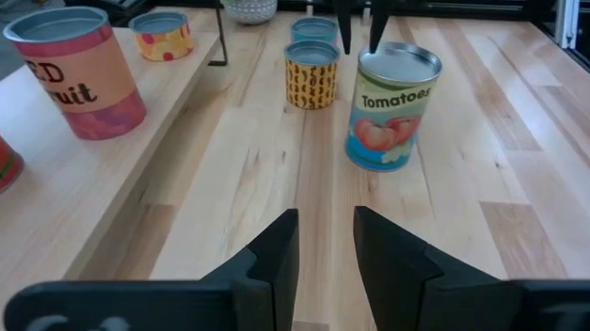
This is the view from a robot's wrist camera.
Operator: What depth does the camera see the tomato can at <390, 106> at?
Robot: 24.4 cm
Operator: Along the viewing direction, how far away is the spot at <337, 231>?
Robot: 24.7 cm
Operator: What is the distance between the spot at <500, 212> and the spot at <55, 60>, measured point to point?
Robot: 36.4 cm
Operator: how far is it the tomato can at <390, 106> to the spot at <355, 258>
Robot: 12.3 cm
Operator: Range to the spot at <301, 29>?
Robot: 39.9 cm
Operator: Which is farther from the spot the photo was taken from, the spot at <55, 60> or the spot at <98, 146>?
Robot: The spot at <98, 146>
